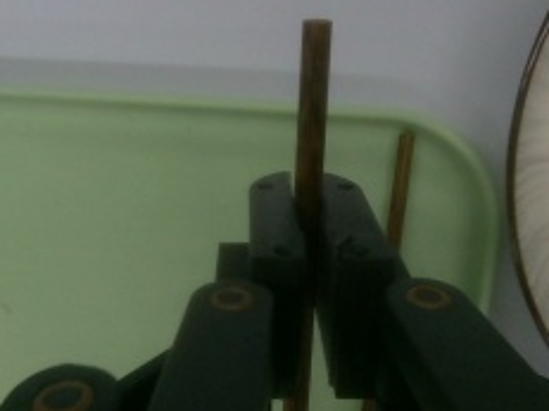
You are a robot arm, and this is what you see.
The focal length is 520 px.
- point column 229, row 108 distance to camera (millimeters): 169
- proximity winner point column 402, row 226 vs point column 255, row 188: point column 255, row 188
- point column 155, row 22 depth (from camera) (millimeters): 162
- point column 203, row 17 depth (from camera) (millimeters): 159
- depth to point column 3, row 317 (millimeters): 206
- distance point column 255, row 188 to point column 155, row 22 (millimeters): 87
